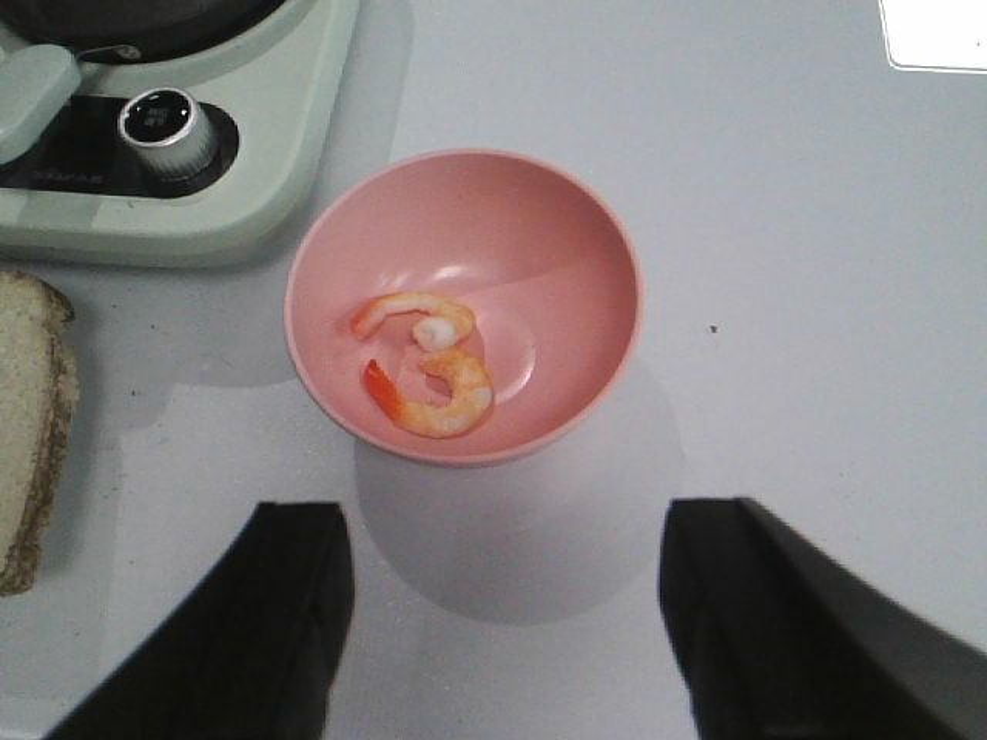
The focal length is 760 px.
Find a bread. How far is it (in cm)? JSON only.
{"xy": [39, 384], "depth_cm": 31.1}
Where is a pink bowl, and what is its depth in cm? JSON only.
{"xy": [495, 230], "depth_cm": 33.6}
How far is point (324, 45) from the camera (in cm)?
34.7
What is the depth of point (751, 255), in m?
0.355
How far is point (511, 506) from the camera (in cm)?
31.0
